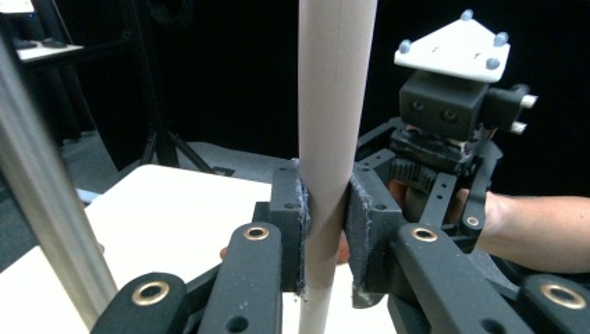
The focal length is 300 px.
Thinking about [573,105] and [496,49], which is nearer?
[496,49]

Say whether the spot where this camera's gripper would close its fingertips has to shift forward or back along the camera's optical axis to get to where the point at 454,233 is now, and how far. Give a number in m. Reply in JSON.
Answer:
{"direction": "forward", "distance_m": 0.036}

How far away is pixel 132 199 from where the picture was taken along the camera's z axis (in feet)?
1.825

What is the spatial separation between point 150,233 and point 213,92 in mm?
1183

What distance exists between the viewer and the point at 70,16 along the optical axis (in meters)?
1.175

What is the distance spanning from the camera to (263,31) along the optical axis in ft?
4.226

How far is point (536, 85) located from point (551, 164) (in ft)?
1.215

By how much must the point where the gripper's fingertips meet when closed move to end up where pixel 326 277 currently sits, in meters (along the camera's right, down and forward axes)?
(0.003, 0.038, 0.010)

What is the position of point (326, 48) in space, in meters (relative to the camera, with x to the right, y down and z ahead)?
(0.007, -0.028, 0.070)

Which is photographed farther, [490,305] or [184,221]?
[184,221]

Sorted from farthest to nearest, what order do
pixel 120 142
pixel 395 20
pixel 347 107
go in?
pixel 120 142 > pixel 395 20 > pixel 347 107

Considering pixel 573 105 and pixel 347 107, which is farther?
pixel 573 105

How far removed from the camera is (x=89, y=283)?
13.2cm

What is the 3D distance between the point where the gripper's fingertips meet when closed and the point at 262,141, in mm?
1511

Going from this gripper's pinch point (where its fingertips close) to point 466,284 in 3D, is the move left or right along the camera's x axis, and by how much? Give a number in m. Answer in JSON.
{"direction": "right", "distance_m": 0.022}

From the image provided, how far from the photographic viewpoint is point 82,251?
0.125 metres

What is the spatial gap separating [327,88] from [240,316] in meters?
0.054

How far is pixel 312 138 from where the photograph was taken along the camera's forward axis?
0.083 meters

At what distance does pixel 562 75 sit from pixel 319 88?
1.433m

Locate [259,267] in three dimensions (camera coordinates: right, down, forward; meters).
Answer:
(-0.007, 0.020, 0.060)

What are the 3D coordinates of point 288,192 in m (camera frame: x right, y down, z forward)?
(-0.002, 0.007, 0.087)

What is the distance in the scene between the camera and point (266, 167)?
1725 millimetres

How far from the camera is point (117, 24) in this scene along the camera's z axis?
4.279 ft

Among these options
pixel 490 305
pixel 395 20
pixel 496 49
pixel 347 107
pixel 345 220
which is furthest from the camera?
pixel 395 20

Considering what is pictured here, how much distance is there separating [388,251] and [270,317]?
0.040 m

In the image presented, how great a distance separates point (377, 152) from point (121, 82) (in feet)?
5.027

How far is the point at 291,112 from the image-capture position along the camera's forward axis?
1.456 meters
